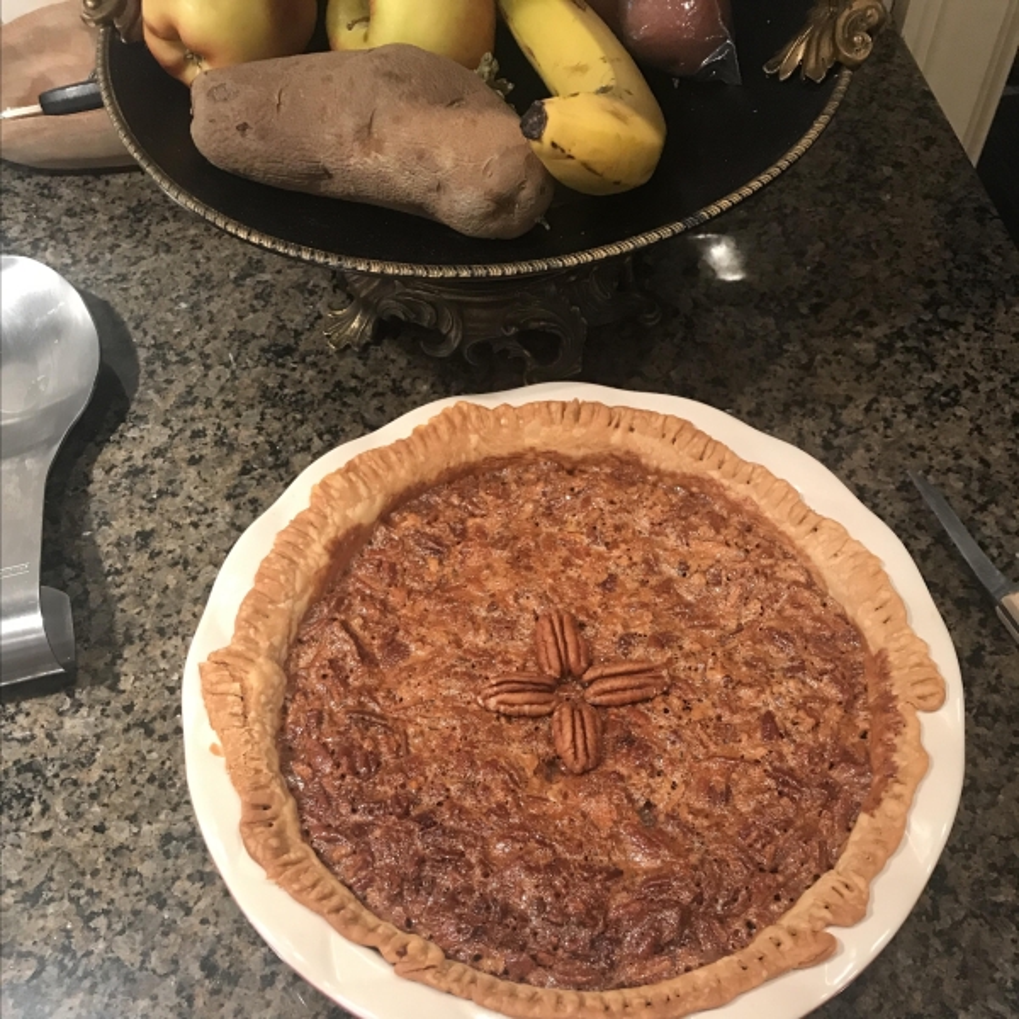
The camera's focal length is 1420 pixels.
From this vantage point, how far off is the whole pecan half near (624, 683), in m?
0.535
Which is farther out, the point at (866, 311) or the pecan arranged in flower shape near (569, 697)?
point at (866, 311)
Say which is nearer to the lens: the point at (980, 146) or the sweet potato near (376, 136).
sweet potato near (376, 136)
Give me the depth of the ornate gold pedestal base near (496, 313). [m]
0.603
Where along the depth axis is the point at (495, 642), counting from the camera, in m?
0.552
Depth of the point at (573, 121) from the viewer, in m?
0.532
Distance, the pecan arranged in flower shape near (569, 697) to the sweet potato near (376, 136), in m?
0.227
